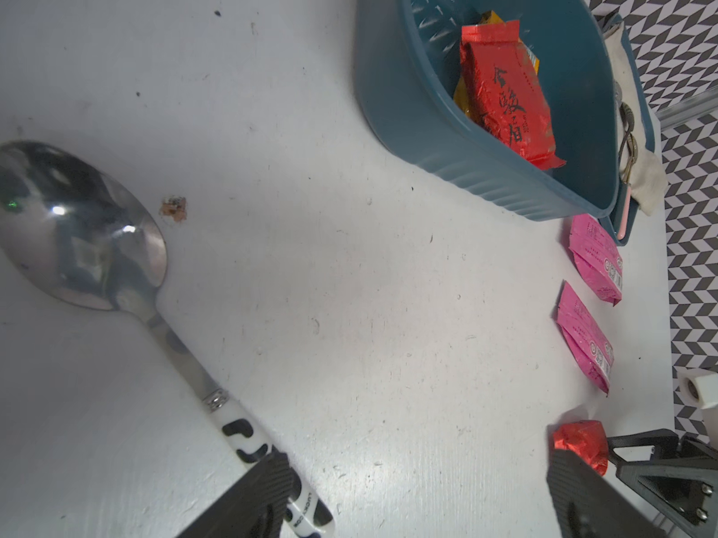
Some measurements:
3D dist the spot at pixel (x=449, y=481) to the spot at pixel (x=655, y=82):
789 mm
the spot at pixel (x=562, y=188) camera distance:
202 mm
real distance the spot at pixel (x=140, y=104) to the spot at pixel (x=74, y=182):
48 mm
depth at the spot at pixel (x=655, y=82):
541 mm
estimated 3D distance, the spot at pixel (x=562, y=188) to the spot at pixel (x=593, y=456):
253 mm
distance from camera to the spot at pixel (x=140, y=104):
135 mm
